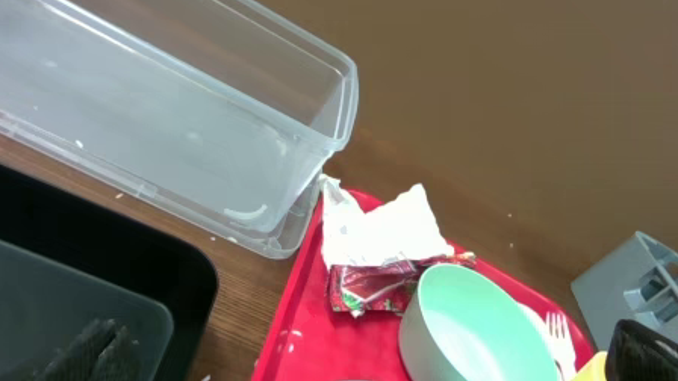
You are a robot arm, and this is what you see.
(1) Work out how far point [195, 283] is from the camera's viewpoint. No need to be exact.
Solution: The range from the camera to point [195, 283] is 28 cm.
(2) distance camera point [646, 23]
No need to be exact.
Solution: In this image, the depth of point [646, 23] is roughly 53 cm.
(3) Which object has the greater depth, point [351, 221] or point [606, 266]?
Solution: Between point [606, 266] and point [351, 221], the one that lies farther from the camera is point [606, 266].
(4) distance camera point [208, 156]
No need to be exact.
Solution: Point [208, 156] sits 34 cm from the camera.
